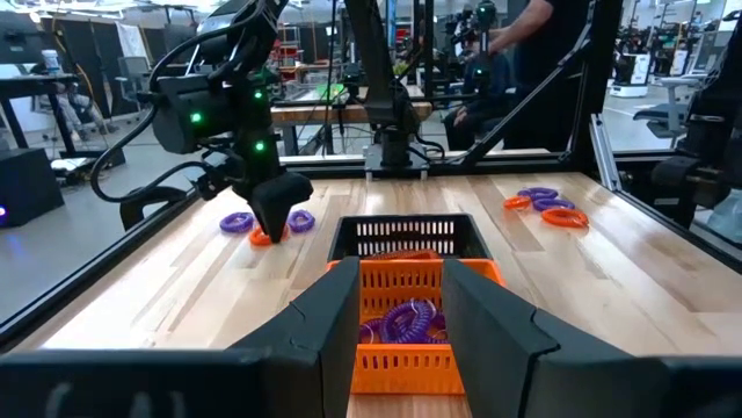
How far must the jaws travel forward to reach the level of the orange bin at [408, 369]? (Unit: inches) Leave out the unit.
4.6

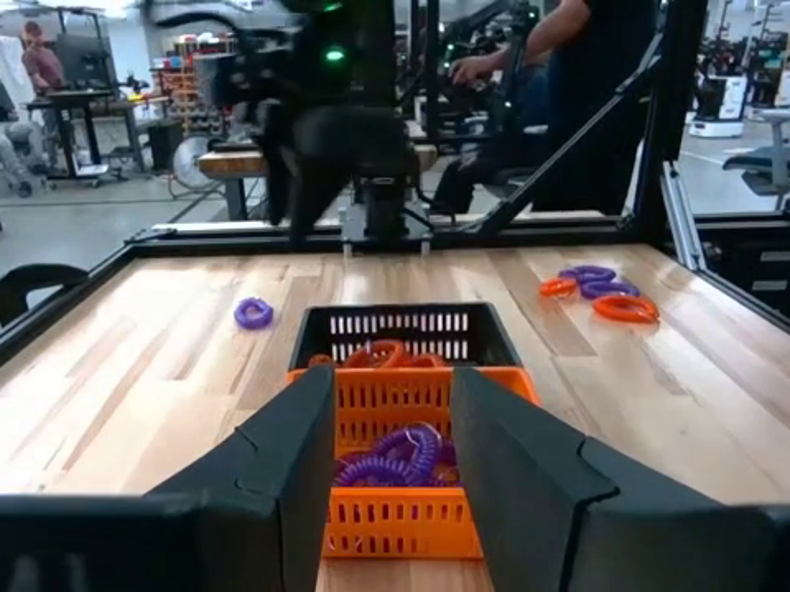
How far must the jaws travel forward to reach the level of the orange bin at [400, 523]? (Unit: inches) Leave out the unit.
4.6

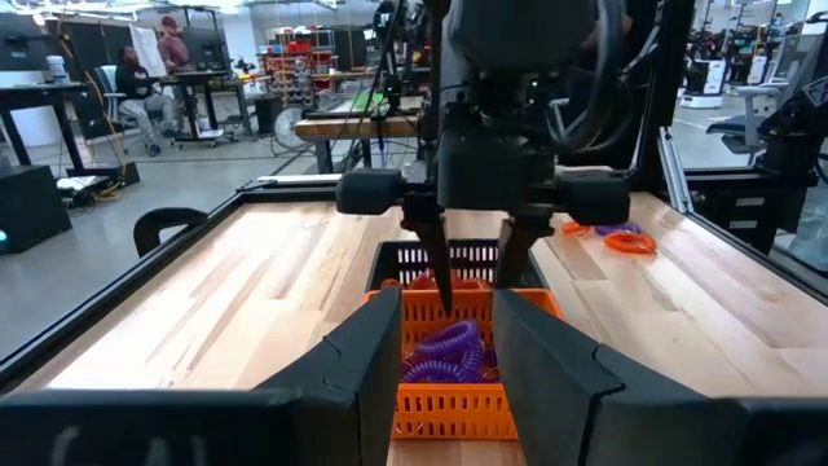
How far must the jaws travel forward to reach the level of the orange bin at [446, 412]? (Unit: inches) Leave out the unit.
4.6

